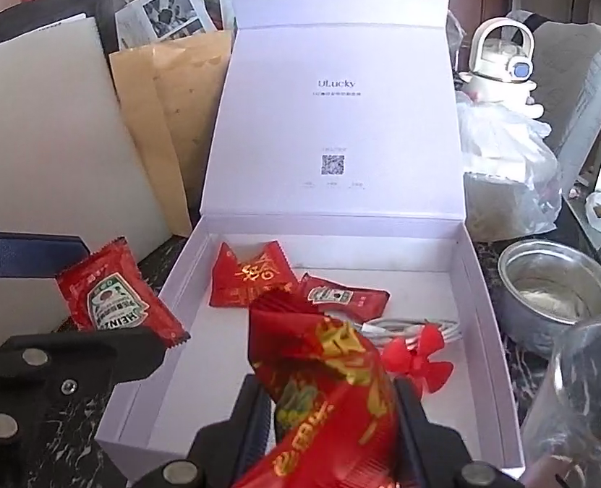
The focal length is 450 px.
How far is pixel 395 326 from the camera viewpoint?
0.319 metres

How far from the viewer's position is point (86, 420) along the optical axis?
0.275 meters

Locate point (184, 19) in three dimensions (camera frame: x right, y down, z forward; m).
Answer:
(-0.201, -0.383, 0.672)

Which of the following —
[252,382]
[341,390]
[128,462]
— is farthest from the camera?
[128,462]

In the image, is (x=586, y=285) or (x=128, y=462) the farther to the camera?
(x=586, y=285)

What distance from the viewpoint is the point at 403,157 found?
1.212 ft

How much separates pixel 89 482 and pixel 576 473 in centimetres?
27.7

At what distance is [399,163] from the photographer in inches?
14.50

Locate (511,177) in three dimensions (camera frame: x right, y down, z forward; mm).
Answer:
(182, -60, 352)

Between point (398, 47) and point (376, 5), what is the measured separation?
0.172 feet

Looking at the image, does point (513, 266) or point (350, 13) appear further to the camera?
point (350, 13)

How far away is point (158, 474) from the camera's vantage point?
0.074 metres

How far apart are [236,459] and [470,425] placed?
222mm

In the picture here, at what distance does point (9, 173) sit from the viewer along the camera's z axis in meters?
0.306

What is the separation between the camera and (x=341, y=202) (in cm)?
36.4

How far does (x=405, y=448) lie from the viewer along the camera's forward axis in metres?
0.086

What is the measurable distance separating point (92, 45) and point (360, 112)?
0.262 metres

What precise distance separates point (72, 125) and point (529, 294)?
1.400 ft

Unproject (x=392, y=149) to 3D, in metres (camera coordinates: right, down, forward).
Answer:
(0.079, -0.083, 0.373)

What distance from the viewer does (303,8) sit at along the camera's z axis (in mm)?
421

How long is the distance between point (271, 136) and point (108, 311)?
270 millimetres

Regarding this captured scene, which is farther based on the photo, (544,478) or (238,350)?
(238,350)

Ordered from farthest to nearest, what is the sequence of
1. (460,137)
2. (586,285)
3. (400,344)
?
(460,137), (586,285), (400,344)
